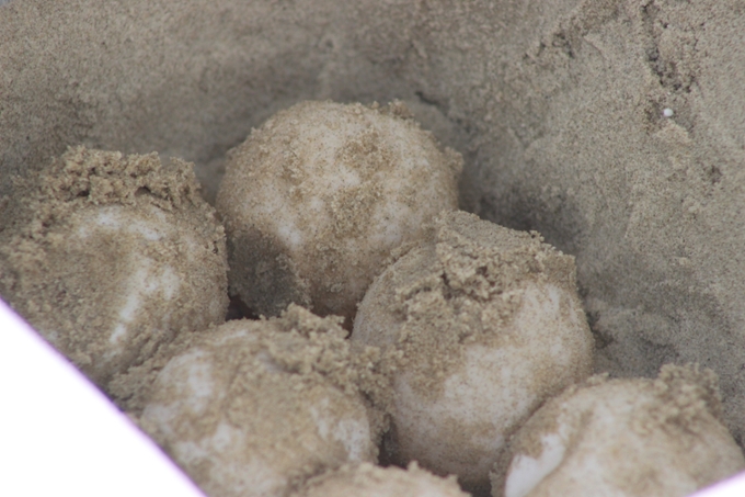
The physical width of the top of buried egg at (329,203) comes out to 44 mm.
Measured across, the sand-covered egg at (472,341) comes to 41 mm.
The depth of the sand-covered egg at (472,341) is 175 mm.
